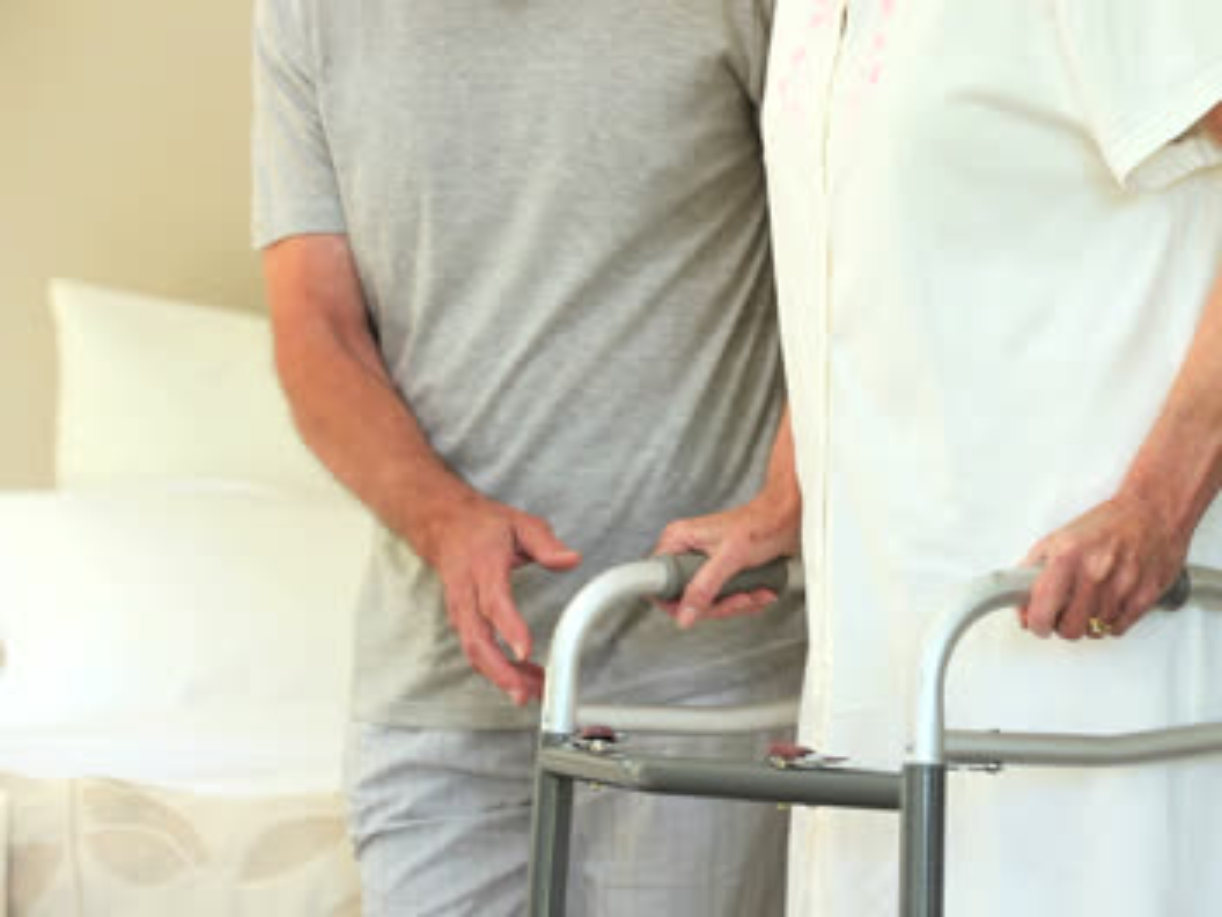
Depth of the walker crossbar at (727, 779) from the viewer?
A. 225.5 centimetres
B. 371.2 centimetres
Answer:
A. 225.5 centimetres
